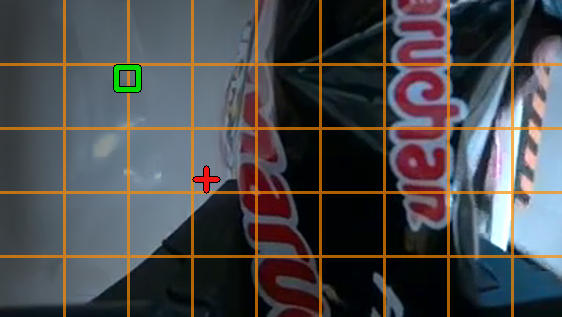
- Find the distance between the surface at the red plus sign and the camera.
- I'd estimate 24.6 centimeters.
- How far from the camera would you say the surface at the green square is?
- Approximately 22.9 centimeters.
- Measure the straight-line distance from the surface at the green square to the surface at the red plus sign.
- Just about 6.0 centimeters.
